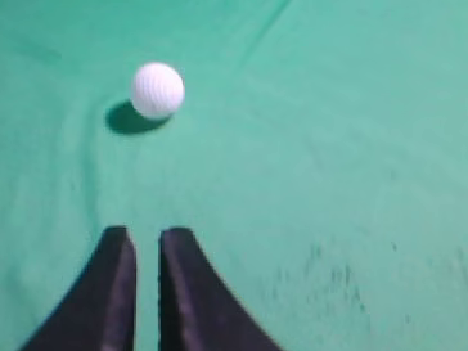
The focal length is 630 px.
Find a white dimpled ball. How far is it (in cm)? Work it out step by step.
Position in the image: (157, 98)
Edge pixels: (158, 63), (158, 118)
Apparent size = 118 - 63 = 55 px
Actual size ≈ 4.0 cm
Distance = focal length * actual size / apparent size = 630 * 4.0 / 55 = 45.8 cm
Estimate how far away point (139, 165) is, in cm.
44.4
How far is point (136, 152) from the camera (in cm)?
45.4
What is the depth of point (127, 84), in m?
0.514
